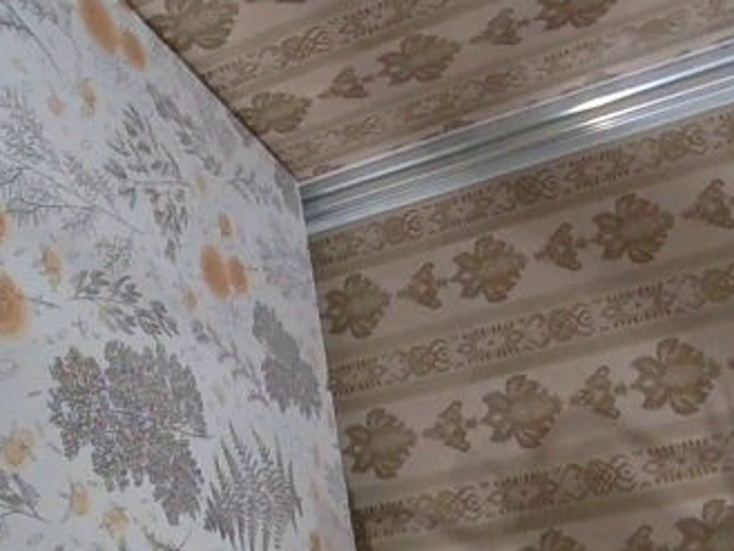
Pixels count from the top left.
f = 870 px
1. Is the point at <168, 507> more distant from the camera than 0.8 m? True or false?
false
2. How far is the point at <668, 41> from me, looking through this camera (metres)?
Roughly 0.790 m.
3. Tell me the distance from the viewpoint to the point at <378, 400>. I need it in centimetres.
Its depth is about 83.2 cm.
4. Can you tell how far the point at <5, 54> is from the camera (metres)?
Somewhere near 0.444 m.
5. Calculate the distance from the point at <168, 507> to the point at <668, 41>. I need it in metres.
Looks like 0.593 m.
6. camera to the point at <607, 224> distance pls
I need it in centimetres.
Roughly 81.8 cm from the viewpoint.
